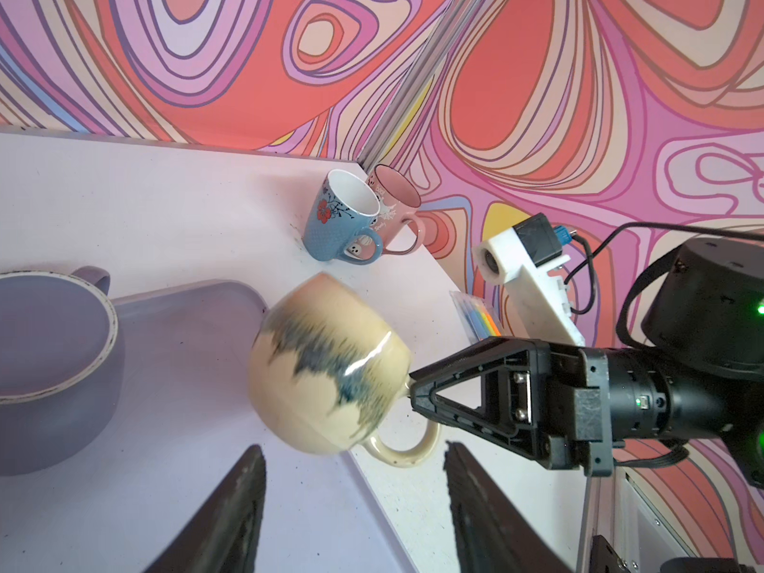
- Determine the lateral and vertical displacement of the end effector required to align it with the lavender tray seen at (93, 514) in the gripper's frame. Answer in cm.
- 16.3 centimetres left, 12.4 centimetres down
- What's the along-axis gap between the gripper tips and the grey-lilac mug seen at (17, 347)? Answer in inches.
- 2.8 inches
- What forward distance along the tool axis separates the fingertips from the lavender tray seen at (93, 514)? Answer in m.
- 0.059 metres
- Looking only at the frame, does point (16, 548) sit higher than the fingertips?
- No
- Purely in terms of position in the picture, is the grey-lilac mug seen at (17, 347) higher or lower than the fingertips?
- Higher
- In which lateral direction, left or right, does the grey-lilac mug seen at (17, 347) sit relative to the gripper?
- Left
